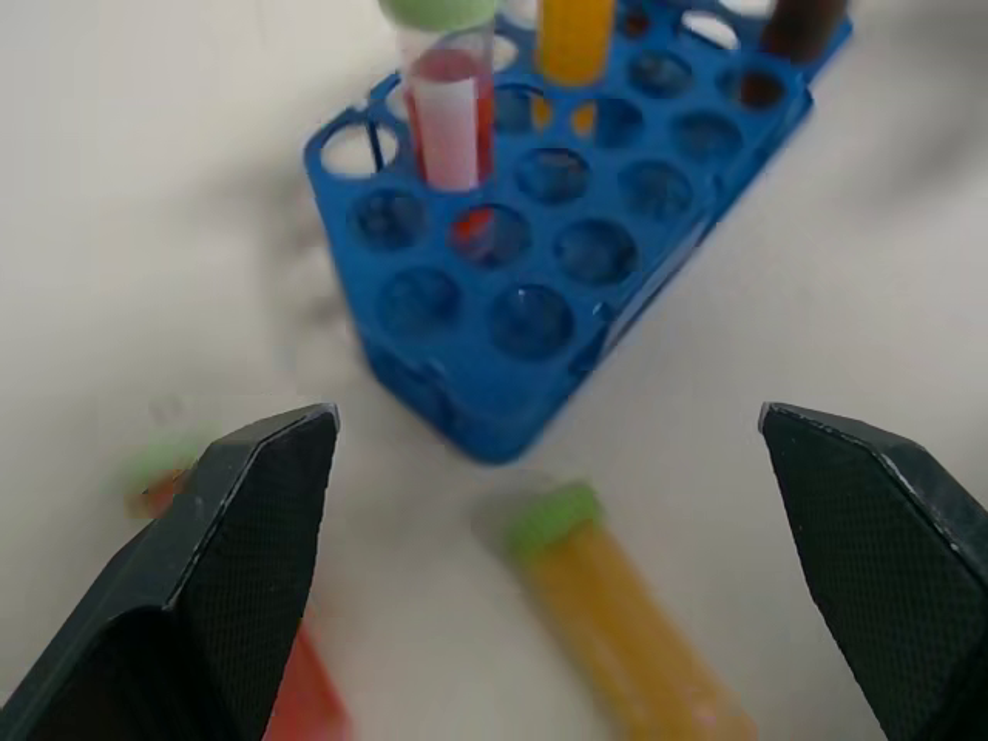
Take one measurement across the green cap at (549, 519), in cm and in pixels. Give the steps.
Physical span ≈ 3.1 cm
Endpoints: (508, 542), (594, 496)
Apparent span = sqrt((594 - 508)^2 + (542 - 496)^2) = 98 px
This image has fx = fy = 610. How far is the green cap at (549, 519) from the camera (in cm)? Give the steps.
Depth = focal length * physical span / apparent span = 610 * 3.1 / 98 = 19.3 cm
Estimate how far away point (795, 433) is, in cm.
8.9
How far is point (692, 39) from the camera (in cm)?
25.7
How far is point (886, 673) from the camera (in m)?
0.070
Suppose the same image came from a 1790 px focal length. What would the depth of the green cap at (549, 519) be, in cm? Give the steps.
Depth = focal length * physical span / apparent span = 1790 * 3.1 / 98 = 56.6 cm
